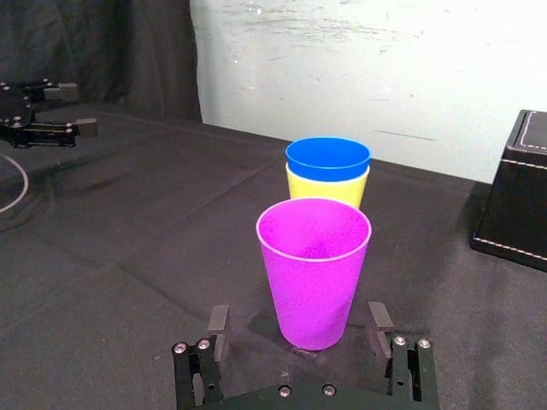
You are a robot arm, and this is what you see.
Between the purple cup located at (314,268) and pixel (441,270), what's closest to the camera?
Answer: the purple cup located at (314,268)
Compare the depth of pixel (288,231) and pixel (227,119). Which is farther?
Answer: pixel (227,119)
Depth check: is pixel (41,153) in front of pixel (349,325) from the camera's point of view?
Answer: nope
